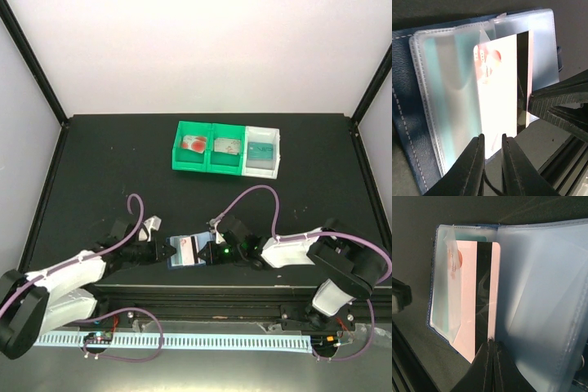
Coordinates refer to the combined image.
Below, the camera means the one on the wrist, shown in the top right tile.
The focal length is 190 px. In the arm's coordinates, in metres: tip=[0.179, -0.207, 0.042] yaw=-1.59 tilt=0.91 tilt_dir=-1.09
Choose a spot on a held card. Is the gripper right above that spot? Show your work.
Held card: pixel (499, 103)
Where the gripper would land: (458, 133)
Offset right in the image ≈ 0.033 m
Offset up in the image ≈ 0.015 m
Image right, in the arm's axes = (cos(yaw), sin(yaw)) = (cos(-1.59), sin(-1.59)) = (-0.019, -1.000)
Image up, in the arm's axes = (-sin(yaw), cos(yaw)) = (1.000, -0.019)
Move = offset right * image right + offset up * image up = 0.033 * (-0.019, -1.000) + 0.015 * (1.000, -0.019) = (0.014, -0.033) m
Goal = tip + move = (0.179, -0.207) + (0.014, -0.033) = (0.193, -0.240) m
Length of the move = sqrt(0.014^2 + (-0.033)^2) = 0.036 m
Lined up (within 0.02 m)? 0.036 >= 0.02, so no
